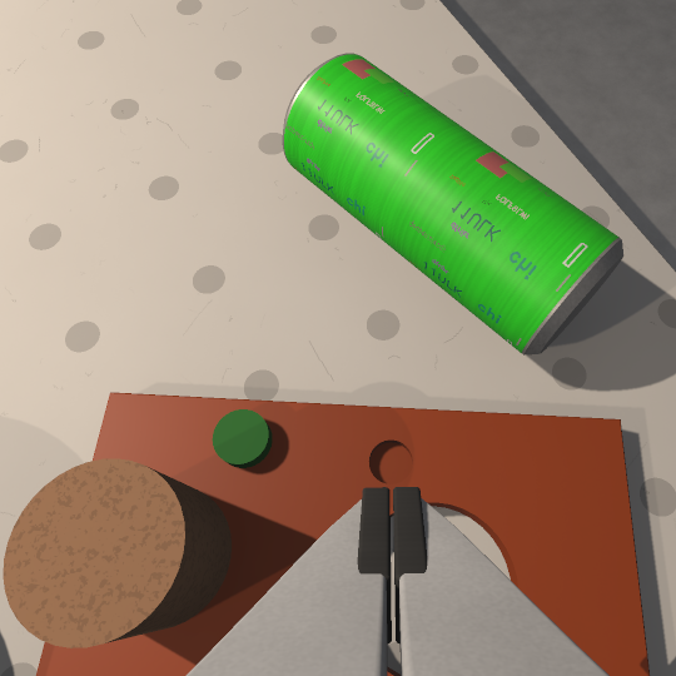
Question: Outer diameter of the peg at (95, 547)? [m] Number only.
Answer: 0.04

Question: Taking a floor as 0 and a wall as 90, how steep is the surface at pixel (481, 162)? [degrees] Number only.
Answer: 13

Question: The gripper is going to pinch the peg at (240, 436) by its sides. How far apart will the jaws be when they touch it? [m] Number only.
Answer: 0.02

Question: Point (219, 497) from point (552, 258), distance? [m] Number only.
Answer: 0.14

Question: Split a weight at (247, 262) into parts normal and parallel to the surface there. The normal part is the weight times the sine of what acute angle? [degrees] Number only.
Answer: 90

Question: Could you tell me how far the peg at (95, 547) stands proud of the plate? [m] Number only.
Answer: 0.05

